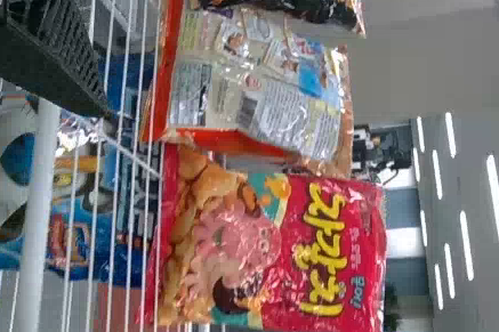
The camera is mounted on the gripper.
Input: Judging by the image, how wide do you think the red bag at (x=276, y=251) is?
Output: Close to 14.5 cm.
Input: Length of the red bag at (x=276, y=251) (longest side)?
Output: Around 21.9 cm, longest side.
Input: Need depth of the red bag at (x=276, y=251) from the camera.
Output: It's 40.7 cm away.
